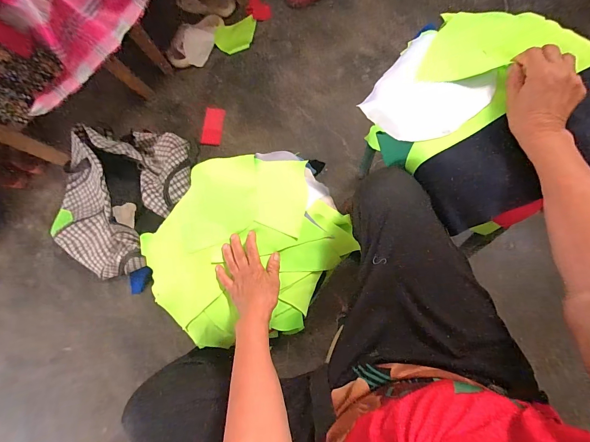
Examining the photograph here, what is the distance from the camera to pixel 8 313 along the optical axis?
1.005 meters

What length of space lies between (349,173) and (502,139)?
1.731 ft

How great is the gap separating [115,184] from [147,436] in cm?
80.0

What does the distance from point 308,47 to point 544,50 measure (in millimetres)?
795

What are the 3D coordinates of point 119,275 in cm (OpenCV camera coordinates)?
(-53.3, 17.2, 97.9)

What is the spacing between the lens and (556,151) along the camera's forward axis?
0.366 meters

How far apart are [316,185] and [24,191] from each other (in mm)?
1023

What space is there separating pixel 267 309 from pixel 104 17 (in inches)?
30.84

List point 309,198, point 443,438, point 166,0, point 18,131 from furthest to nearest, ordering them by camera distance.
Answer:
point 166,0, point 18,131, point 309,198, point 443,438

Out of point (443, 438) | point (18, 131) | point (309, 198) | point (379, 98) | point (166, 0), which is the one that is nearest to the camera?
point (443, 438)

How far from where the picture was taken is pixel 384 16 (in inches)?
40.53

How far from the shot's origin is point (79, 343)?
38.89 inches

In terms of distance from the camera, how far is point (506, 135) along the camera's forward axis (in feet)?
1.416

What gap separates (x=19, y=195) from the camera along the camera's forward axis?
107.3 cm

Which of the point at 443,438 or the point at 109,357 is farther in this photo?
the point at 109,357

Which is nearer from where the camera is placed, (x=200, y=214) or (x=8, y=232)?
(x=200, y=214)

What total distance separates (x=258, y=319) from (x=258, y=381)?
8.9 centimetres

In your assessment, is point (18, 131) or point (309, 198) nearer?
point (309, 198)

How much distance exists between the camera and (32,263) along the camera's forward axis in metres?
1.048

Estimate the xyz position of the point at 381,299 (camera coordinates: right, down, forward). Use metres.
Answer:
(0.127, 0.115, 0.443)

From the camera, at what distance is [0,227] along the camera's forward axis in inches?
42.70

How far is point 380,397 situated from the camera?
354mm

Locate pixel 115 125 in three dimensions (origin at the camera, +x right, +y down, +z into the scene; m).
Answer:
(-0.580, -0.305, 1.062)
